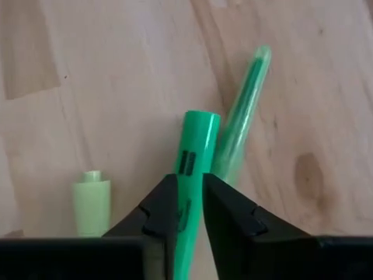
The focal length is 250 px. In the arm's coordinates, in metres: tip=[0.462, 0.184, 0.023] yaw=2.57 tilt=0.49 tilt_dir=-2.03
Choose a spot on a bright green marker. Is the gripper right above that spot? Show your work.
Bright green marker: at (188, 156)
Where the gripper would land: (192, 182)
Error right in the picture ~ -0.002 m
Error up in the picture ~ 0.012 m
Picture right, in the arm's axes = (cos(yaw), sin(yaw)) = (cos(2.57), sin(2.57)) = (-0.841, 0.541)
Picture up, in the arm's axes = (-sin(yaw), cos(yaw)) = (-0.541, -0.841)
Move = error right * picture right + error up * picture up = -0.002 * (-0.841, 0.541) + 0.012 * (-0.541, -0.841) = (-0.005, -0.011) m
Goal = tip + move = (0.462, 0.184) + (-0.005, -0.011) = (0.457, 0.173) m
Length of the move = sqrt((-0.005)**2 + (-0.011)**2) = 0.012 m
Lined up (within 0.02 m)? 0.012 < 0.02, so yes
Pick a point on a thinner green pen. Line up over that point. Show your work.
Thinner green pen: at (242, 102)
Where the gripper would land: (192, 182)
Error right in the picture ~ 0.027 m
Error up in the picture ~ 0.041 m
Picture right, in the arm's axes = (cos(yaw), sin(yaw)) = (cos(2.57), sin(2.57)) = (-0.841, 0.541)
Picture up, in the arm's axes = (-sin(yaw), cos(yaw)) = (-0.541, -0.841)
Move = error right * picture right + error up * picture up = 0.027 * (-0.841, 0.541) + 0.041 * (-0.541, -0.841) = (-0.045, -0.020) m
Goal = tip + move = (0.462, 0.184) + (-0.045, -0.020) = (0.417, 0.164) m
Length of the move = sqrt((-0.045)**2 + (-0.020)**2) = 0.049 m
Lined up already (within 0.02 m)? 0.049 >= 0.02, so no
